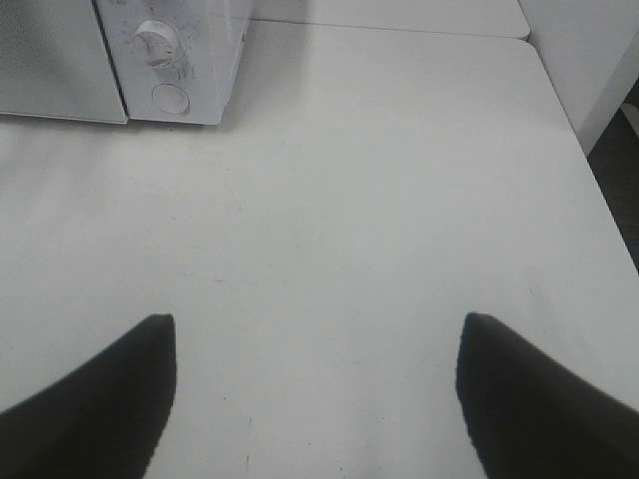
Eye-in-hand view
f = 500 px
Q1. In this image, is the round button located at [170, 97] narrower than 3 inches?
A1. Yes.

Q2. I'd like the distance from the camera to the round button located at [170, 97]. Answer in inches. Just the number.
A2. 19.3

